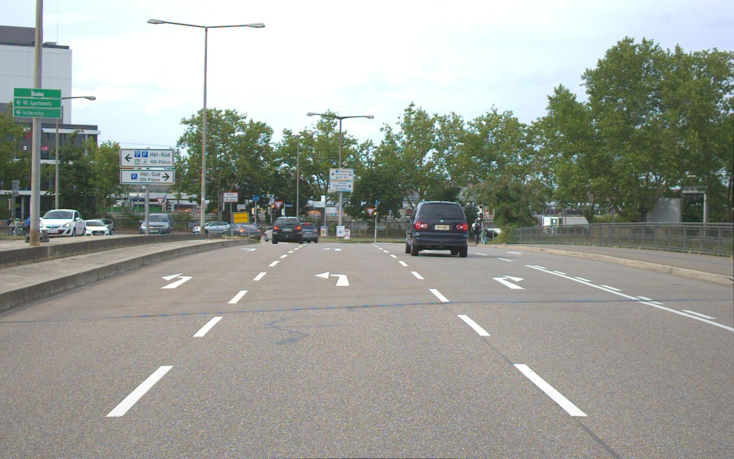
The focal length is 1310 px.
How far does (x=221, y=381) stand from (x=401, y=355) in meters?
2.60

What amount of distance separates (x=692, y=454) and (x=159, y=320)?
10.4 metres

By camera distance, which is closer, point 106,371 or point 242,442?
point 242,442

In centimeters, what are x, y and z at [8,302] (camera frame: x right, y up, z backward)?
(-506, -110, -1865)

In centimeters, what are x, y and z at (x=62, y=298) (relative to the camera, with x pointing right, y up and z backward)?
(-493, -119, -2136)

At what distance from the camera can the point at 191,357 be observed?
13.2m

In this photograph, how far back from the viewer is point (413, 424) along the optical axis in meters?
9.22

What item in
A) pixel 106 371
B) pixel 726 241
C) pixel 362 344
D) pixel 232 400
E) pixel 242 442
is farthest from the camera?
pixel 726 241

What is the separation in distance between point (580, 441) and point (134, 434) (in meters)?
2.98

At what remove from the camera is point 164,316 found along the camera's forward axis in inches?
711

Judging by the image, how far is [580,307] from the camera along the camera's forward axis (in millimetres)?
20001

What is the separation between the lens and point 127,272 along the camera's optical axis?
28.5 metres

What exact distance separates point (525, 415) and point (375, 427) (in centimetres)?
119

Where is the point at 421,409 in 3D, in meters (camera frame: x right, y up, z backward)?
(0.43, -1.39, -9.93)

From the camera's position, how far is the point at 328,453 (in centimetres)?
810

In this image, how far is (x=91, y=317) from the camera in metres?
17.9

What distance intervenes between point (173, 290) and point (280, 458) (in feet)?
50.4

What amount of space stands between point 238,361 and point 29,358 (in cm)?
218

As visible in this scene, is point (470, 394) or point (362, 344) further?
point (362, 344)

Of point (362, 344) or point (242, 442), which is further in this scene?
point (362, 344)

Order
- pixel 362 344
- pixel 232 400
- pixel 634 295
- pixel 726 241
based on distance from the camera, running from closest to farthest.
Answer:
pixel 232 400 → pixel 362 344 → pixel 634 295 → pixel 726 241

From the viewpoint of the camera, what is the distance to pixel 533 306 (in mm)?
19915

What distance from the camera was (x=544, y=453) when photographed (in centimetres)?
819
